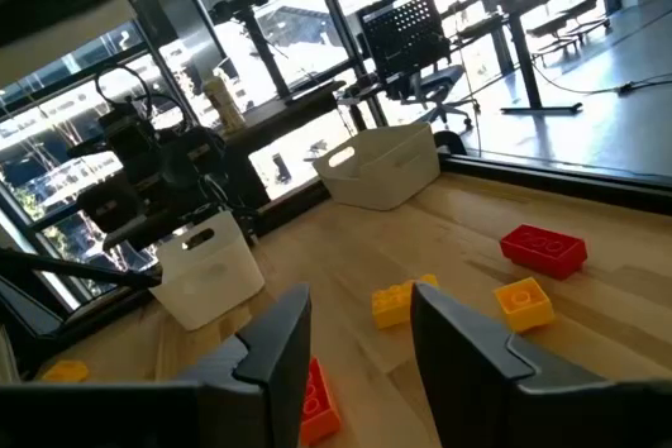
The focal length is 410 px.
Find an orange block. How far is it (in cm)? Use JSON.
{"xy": [525, 303], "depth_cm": 30.3}
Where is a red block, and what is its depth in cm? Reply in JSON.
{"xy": [551, 252], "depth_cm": 33.9}
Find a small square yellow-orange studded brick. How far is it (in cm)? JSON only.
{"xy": [70, 371], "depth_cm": 57.2}
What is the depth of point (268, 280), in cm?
58.3
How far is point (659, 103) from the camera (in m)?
2.338
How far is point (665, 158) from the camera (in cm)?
185.1
